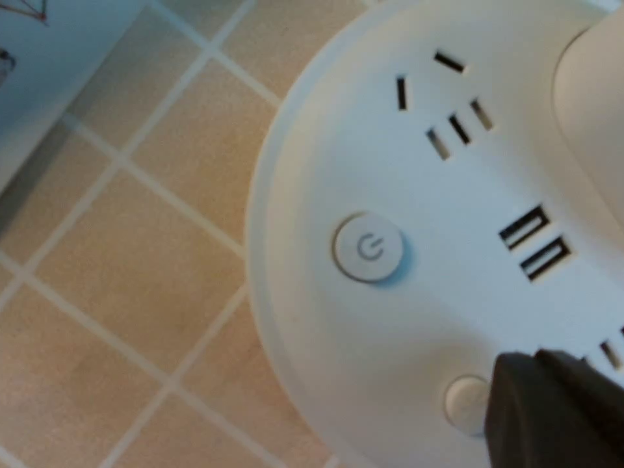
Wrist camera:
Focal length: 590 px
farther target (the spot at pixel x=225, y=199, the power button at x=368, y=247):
spot at pixel x=225, y=199
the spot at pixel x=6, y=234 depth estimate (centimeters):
15
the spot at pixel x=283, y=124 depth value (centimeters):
13
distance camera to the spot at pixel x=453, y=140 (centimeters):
13
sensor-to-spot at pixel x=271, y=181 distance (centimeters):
13
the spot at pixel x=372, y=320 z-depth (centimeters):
13
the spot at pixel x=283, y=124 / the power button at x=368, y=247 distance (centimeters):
3
